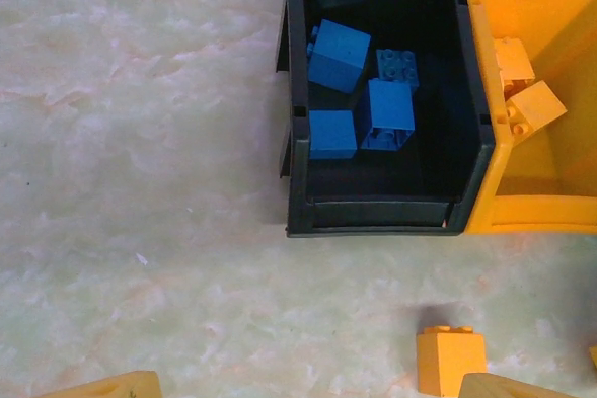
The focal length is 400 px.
Across the image, toward the black bin at (297,152), which way does the loose orange brick at (450,362) need to go? Left or right?
Answer:
Left
What 3D move in camera directions (left/right, up/down, forward/back) takes the orange bin at (548,208) to the position of the black bin at (297,152)?
Answer:
17.1cm to the left, 2.6cm up, 5.4cm back
